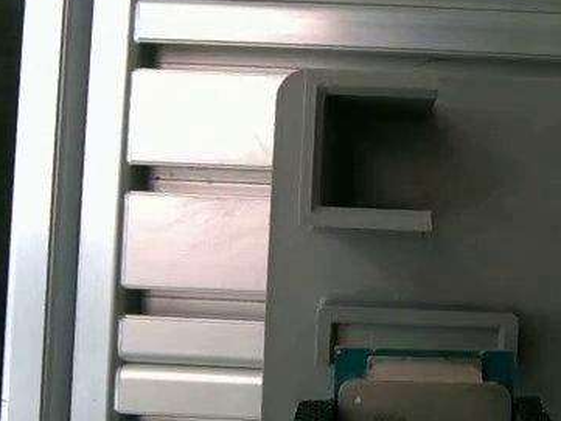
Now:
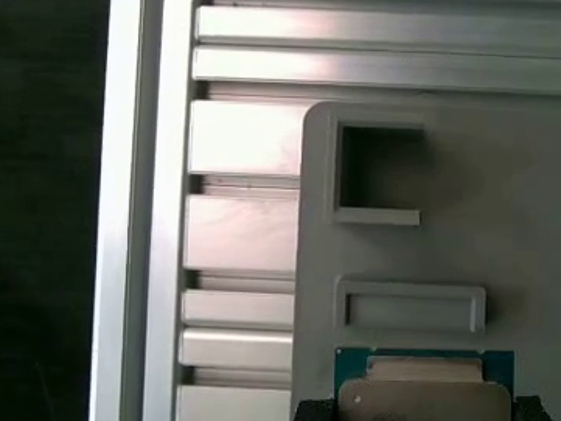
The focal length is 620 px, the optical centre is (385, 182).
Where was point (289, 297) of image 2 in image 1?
[259, 325]
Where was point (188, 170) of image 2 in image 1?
[128, 159]
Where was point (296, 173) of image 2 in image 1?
[267, 163]
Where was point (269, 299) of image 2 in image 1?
[233, 327]
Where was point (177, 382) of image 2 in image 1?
out of view
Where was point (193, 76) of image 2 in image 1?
[135, 38]
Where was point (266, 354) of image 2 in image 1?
[227, 400]
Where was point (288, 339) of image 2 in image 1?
[256, 379]
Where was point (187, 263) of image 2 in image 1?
[126, 280]
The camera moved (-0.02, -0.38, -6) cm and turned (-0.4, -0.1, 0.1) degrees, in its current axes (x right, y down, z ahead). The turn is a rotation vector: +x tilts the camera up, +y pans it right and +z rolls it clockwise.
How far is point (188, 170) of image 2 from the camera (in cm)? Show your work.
Match in image 1: (128, 159)
Lens distortion: small
With the camera's turn undone = (128, 159) rotated by (0.4, 0.1, -0.1) degrees = (129, 155)
Parallax in x = 129 − 188 = -59 px
Pixels from centre = 129 − 385 = -256 px
Depth = (focal length × move right − pixels from centre × move ahead) / parallax = (620 × (-0.02) − (-256) × (-6)) / (-59) = (-12.4 − 1536) / (-59) = -1548.4 / (-59) = 26.2 cm
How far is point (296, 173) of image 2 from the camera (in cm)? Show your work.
Match in image 1: (267, 163)
Lens distortion: small
With the camera's turn undone = (267, 163) rotated by (0.4, 0.1, -0.1) degrees = (268, 159)
Parallax in x = 268 − 296 = -28 px
Pixels from centre = 268 − 385 = -117 px
Depth = (focal length × move right − pixels from centre × move ahead) / parallax = (620 × (-0.02) − (-117) × (-6)) / (-28) = (-12.4 − 702) / (-28) = -714.4 / (-28) = 25.5 cm
